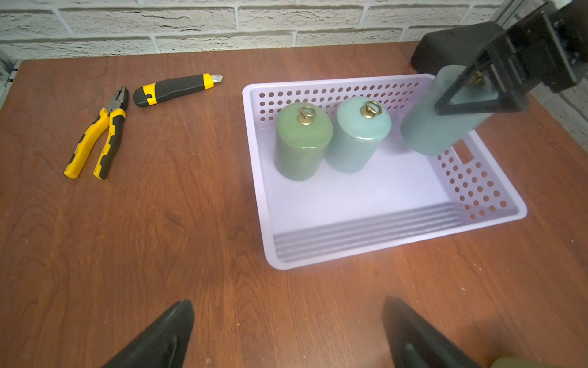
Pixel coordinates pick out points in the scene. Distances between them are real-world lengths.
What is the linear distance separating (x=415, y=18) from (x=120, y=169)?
75.0 cm

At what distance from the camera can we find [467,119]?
0.862 feet

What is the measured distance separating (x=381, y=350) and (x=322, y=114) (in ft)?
0.97

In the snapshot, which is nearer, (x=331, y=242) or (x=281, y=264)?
(x=281, y=264)

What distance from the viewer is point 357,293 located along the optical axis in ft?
0.92

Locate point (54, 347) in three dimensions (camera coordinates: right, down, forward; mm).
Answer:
(-261, 164, 227)

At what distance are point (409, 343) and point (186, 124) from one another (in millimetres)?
410

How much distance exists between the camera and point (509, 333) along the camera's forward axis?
0.28 metres

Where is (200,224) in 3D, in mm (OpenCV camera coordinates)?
(-129, 49, 299)

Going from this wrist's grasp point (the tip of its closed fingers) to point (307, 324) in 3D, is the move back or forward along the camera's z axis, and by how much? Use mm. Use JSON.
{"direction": "forward", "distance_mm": 165}

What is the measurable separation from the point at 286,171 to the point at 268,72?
252 mm

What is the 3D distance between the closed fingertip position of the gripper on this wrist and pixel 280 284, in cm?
19.5

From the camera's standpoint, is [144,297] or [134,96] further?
[134,96]

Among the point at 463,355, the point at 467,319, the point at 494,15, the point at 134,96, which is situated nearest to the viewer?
the point at 463,355

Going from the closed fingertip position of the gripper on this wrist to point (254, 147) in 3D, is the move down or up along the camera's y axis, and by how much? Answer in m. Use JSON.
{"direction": "up", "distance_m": 0.100}

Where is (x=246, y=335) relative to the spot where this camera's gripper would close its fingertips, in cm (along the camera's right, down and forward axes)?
(-5.3, 11.5, 15.4)

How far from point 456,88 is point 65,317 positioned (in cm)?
52.6

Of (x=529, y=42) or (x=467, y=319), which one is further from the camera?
(x=467, y=319)

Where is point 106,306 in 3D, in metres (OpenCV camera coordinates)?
(-0.221, 0.133, 0.248)

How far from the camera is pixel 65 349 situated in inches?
8.95

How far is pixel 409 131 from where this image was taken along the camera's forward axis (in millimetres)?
320

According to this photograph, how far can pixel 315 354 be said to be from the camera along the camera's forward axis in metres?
0.25

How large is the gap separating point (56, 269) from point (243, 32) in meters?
0.52

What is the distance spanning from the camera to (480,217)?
310 mm

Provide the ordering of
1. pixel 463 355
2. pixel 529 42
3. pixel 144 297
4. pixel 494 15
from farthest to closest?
pixel 494 15 > pixel 144 297 > pixel 529 42 > pixel 463 355

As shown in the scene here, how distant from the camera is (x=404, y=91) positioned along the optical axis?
378mm

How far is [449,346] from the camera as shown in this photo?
0.210ft
